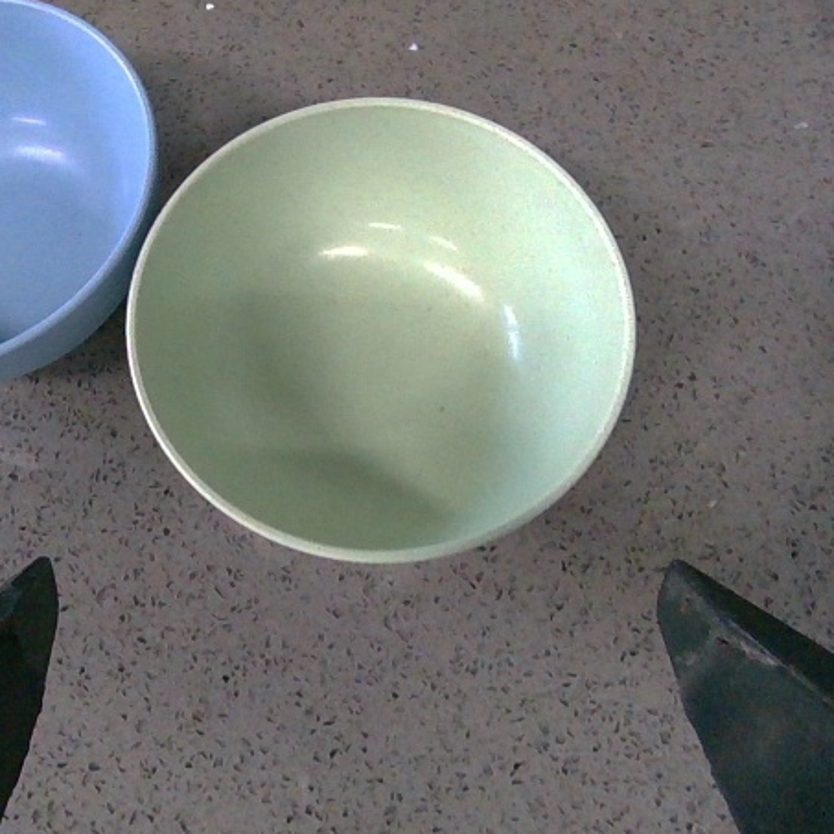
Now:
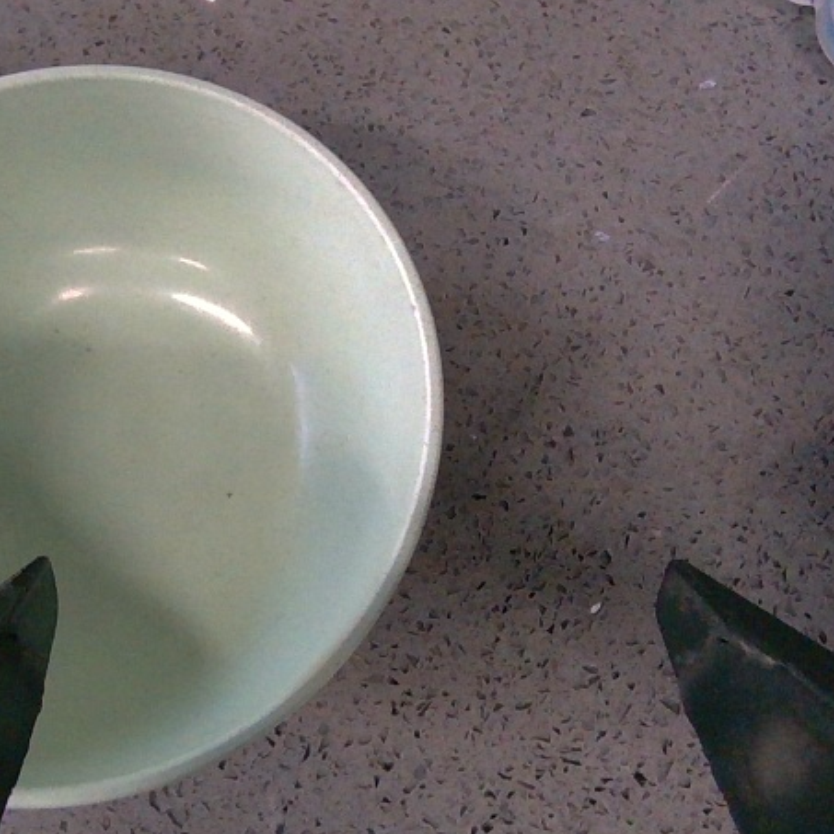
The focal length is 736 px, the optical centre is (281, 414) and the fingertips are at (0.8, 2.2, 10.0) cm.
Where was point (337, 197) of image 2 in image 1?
[556, 193]
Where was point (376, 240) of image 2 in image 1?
[586, 223]
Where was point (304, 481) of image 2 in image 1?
[503, 403]
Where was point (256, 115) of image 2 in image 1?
[500, 134]
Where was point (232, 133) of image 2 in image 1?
[478, 147]
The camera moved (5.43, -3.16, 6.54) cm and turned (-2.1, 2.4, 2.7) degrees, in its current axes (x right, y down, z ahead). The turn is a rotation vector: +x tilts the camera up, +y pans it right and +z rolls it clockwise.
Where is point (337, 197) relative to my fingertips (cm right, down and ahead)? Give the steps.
In image 1: (556, 193)
Lens distortion: small
Corrected for the turn = (556, 193) rotated by (2.1, -2.4, -2.7) degrees = (513, 155)
Parallax in x = 513 - 337 = 176 px
Pixels from centre = 513 - 281 = 232 px
Depth = (focal length * move right - pixels from centre * move ahead) / parallax = (736 * 5.43 - 232 * 6.54) / 176 = (3996.48 - 1517.28) / 176 = 2479.2 / 176 = 14.1 cm
Right of the camera = (x - centre x) * depth / focal length = (337 - 281) * 14.1 / 736 = 1.1 cm
Down from the camera = (y - centre y) * depth / focal length = (197 - 414) * 14.1 / 736 = -4.2 cm
Offset = (right, down, depth) - fingertips = (1.1, -4.2, 14.1) - (0.8, 2.2, 10.0) = (0.3, -6.4, 4.1) cm
Between the fingers? no
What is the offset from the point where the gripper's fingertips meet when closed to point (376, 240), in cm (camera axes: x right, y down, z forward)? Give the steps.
In image 1: (586, 223)
Lens distortion: small
Corrected for the turn = (586, 223) rotated by (2.1, -2.4, -2.7) degrees = (544, 184)
Parallax in x = 544 - 376 = 168 px
Pixels from centre = 544 - 281 = 263 px
Depth = (focal length * move right - pixels from centre * move ahead) / parallax = (736 * 5.43 - 263 * 6.54) / 168 = (3996.48 - 1720.02) / 168 = 2276.46 / 168 = 13.6 cm
Right of the camera = (x - centre x) * depth / focal length = (376 - 281) * 13.6 / 736 = 1.8 cm
Down from the camera = (y - centre y) * depth / focal length = (240 - 414) * 13.6 / 736 = -3.2 cm
Offset = (right, down, depth) - fingertips = (1.8, -3.2, 13.6) - (0.8, 2.2, 10.0) = (1.0, -5.4, 3.6) cm
Between the fingers? no
